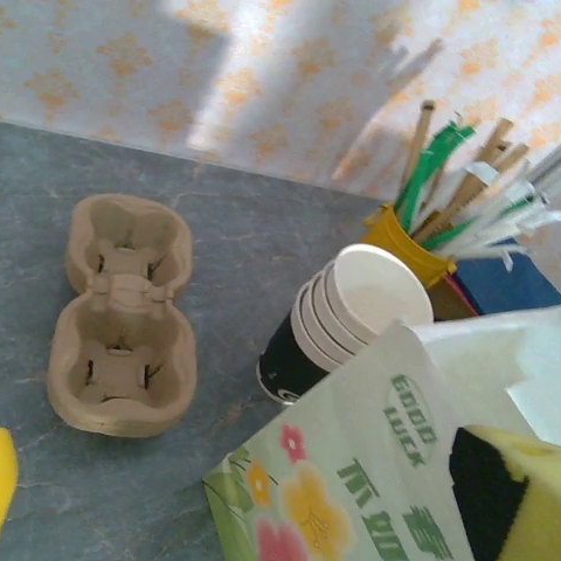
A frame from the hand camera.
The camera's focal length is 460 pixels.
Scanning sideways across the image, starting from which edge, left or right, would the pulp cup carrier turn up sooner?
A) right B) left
B
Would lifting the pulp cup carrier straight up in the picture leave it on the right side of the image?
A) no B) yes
A
